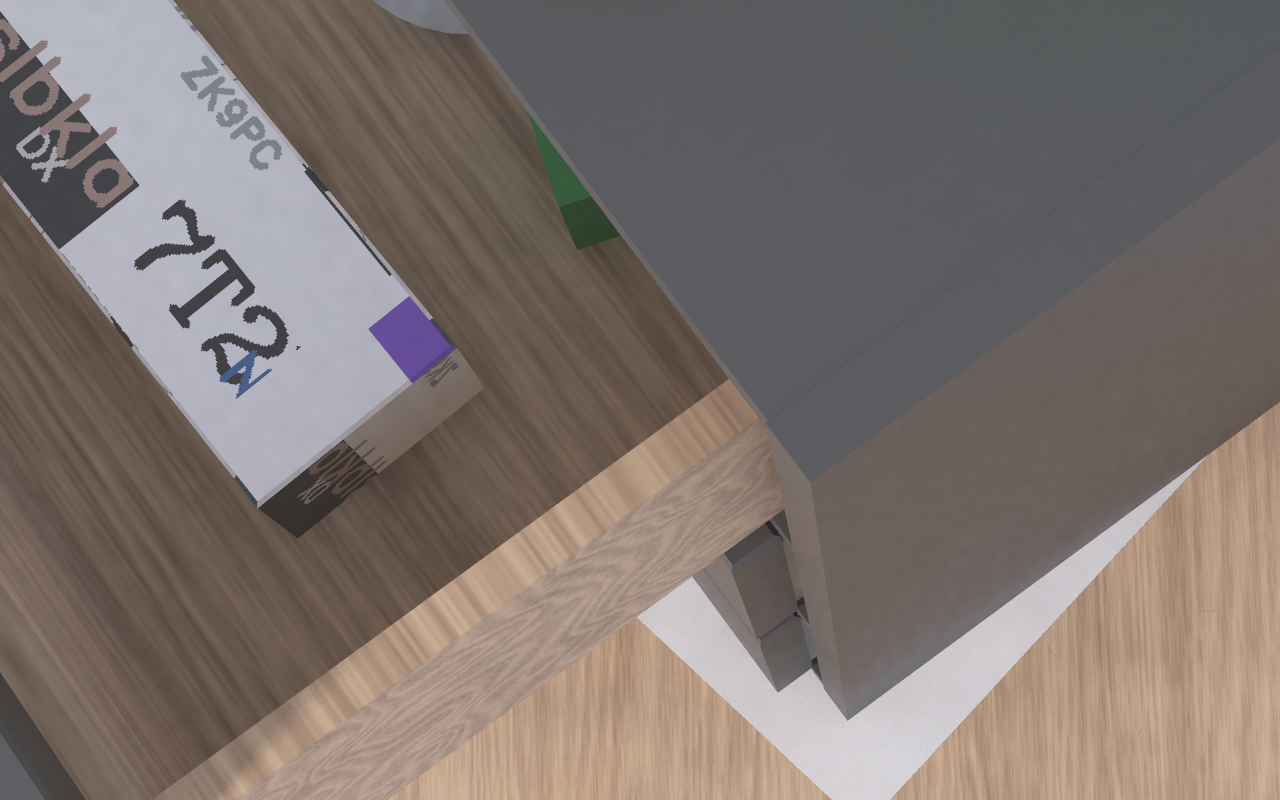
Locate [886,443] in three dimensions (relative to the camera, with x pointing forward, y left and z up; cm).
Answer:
(45.0, -3.7, -0.7)

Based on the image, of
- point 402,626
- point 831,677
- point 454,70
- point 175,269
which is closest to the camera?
point 402,626

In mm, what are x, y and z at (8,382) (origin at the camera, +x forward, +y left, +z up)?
(584, 124, 3)

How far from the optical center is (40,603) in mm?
501

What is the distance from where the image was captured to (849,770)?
0.834 m

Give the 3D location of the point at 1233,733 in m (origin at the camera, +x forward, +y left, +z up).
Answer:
(0.827, -0.166, -0.093)

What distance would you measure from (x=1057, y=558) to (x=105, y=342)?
32.7cm

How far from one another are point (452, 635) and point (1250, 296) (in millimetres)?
196

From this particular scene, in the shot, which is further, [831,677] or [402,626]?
[831,677]

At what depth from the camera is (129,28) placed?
555mm

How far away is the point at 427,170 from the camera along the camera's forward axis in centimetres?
58.5

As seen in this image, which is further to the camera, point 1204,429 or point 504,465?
point 1204,429

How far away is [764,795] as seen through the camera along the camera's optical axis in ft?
2.739

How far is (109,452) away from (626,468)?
14.6 centimetres

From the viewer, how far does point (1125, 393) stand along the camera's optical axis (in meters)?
0.590

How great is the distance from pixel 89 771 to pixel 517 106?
17.5 centimetres

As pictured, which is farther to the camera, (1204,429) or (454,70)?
(1204,429)

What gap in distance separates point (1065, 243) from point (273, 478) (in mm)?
166

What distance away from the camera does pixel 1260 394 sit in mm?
784

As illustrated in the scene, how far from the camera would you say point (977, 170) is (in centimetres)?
44.3

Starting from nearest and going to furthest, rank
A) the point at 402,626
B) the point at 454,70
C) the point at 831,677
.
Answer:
the point at 402,626
the point at 454,70
the point at 831,677

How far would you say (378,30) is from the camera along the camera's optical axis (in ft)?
1.942

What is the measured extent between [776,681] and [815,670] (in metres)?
0.032
